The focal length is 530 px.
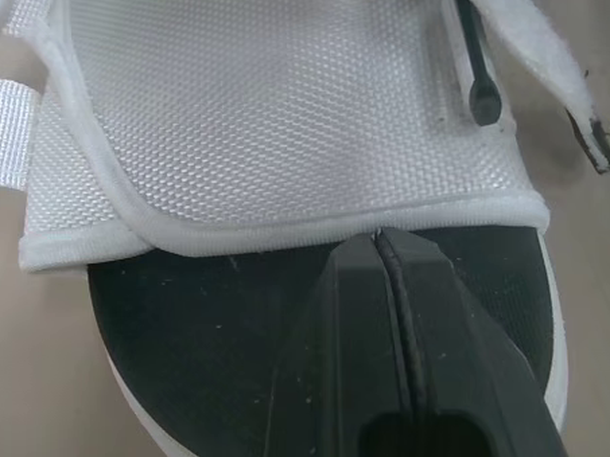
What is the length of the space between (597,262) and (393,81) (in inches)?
2.37

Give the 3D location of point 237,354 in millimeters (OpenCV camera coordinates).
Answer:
(-12, 24, 100)

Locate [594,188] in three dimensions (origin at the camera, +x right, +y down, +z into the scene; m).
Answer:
(0.069, -0.009, 0.122)

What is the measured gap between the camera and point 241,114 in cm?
10.0

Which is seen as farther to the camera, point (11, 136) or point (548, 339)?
point (11, 136)

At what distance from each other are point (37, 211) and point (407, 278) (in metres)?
0.08

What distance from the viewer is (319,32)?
10.3cm

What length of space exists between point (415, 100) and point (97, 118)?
6.3 cm

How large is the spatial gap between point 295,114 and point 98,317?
55 mm

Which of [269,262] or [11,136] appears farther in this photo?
[11,136]

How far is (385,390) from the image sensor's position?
2.24 inches

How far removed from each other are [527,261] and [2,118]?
0.12 meters

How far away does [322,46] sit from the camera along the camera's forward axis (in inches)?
4.02

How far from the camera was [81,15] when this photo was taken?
115 mm

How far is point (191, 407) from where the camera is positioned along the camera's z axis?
0.10 meters

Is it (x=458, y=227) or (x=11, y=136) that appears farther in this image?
(x=11, y=136)

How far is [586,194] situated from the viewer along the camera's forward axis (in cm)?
12.2

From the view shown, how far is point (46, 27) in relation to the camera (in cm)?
11.6

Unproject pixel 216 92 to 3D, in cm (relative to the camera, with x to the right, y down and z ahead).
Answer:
(-1.7, -2.6, 10.3)

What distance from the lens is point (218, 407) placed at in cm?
9.6
